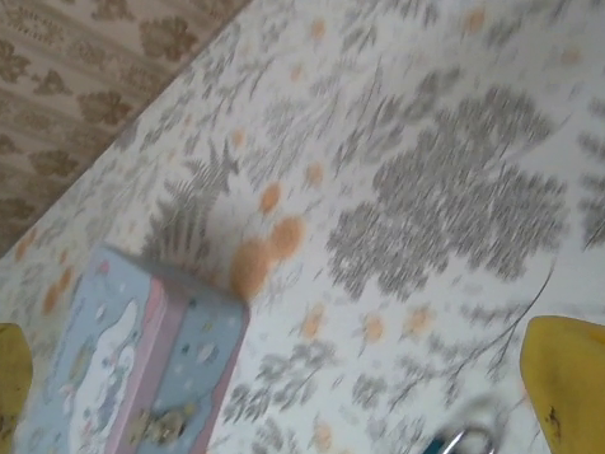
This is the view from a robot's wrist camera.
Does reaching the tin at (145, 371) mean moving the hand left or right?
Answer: left
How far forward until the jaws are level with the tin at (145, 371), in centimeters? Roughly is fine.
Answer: 15cm
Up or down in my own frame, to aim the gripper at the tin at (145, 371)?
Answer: down
